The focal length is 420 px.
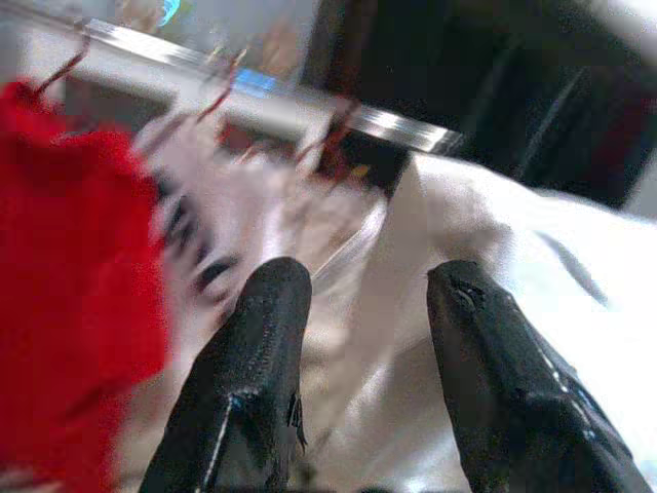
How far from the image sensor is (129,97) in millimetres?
915

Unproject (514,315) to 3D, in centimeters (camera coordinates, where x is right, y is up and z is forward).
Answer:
(3.2, -1.2, 7.2)

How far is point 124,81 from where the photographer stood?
899mm

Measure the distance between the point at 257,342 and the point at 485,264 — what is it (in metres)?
0.059

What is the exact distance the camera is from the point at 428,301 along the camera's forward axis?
0.091 meters

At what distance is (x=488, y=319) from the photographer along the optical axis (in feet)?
0.231

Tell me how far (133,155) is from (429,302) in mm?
486

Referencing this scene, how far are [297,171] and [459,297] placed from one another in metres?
0.656

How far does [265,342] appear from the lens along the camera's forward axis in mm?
67

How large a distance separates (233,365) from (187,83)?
1012 millimetres

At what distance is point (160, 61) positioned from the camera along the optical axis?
0.908 metres

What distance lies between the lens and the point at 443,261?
9.5 cm

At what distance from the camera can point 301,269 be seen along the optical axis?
0.308 feet

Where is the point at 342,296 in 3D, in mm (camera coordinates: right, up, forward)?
(17, -81, 677)

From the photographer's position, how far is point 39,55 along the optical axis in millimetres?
835

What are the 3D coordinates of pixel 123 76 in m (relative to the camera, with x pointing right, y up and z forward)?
(-0.450, 0.366, 0.895)
